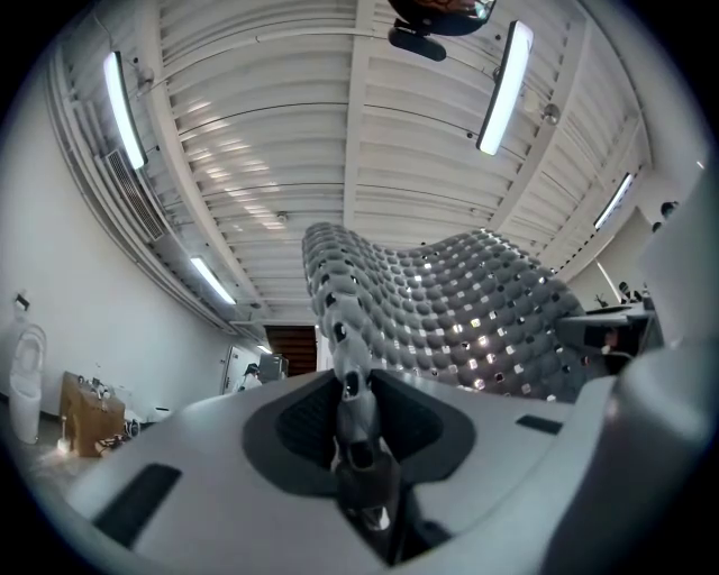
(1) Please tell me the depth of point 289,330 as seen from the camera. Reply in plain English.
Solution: Depth: 3.86 m.
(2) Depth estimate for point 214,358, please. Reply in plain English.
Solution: That's 3.09 m.
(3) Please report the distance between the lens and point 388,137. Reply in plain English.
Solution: About 1.14 m from the camera.
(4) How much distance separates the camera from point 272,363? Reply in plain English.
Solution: It's 3.12 m away.
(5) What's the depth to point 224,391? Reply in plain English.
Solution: Maybe 3.20 m.
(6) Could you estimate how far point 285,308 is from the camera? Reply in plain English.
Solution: 3.45 m, roughly.
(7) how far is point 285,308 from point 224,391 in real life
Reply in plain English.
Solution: Approximately 2.85 m.
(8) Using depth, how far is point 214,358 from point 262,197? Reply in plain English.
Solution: 3.89 m or so.
